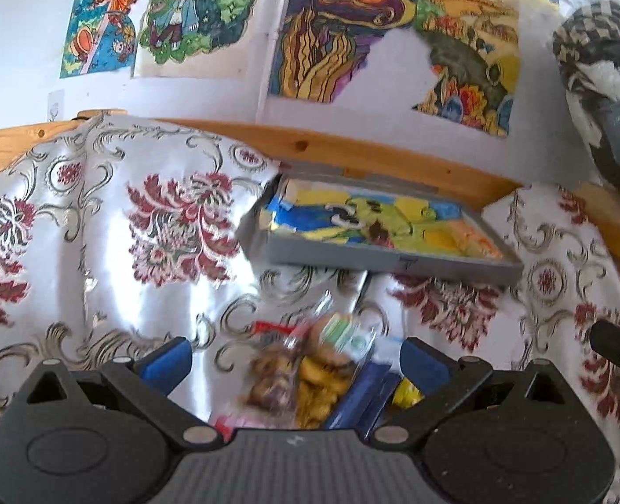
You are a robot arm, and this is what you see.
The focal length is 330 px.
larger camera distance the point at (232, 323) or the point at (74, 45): The point at (74, 45).
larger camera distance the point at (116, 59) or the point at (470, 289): The point at (116, 59).
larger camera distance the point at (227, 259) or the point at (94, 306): The point at (227, 259).
